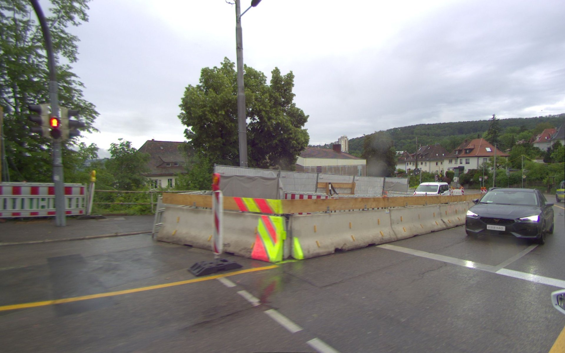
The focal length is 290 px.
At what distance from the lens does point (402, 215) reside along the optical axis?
8.51 metres

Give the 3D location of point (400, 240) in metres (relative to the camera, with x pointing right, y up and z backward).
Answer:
(3.22, -1.66, -8.03)

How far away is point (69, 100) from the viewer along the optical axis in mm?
10583

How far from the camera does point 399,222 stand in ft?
26.7

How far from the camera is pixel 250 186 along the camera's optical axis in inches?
440

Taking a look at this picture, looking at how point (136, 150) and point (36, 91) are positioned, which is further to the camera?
point (136, 150)

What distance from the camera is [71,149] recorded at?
1203cm

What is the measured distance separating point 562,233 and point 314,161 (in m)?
21.9

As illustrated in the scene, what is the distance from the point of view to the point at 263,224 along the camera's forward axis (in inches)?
225

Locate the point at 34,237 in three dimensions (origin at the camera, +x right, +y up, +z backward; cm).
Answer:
(-608, -138, -704)

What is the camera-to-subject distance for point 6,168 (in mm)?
10086

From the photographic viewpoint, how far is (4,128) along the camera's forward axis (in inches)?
379

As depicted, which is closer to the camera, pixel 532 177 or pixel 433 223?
pixel 433 223

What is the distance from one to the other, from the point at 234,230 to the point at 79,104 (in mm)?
9172

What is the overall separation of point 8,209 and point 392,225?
1254 centimetres

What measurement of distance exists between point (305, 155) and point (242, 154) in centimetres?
1873

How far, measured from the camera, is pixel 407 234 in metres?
8.40

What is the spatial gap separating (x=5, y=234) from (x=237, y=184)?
6.30m

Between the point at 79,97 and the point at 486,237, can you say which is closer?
the point at 486,237

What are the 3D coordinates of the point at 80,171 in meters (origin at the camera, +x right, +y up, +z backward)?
(-12.28, 0.41, -17.45)

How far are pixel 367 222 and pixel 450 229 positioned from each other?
5186 mm

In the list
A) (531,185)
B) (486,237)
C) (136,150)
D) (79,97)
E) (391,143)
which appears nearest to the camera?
(486,237)

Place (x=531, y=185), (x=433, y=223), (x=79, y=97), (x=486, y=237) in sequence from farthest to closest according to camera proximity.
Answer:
(x=531, y=185) > (x=79, y=97) > (x=433, y=223) > (x=486, y=237)
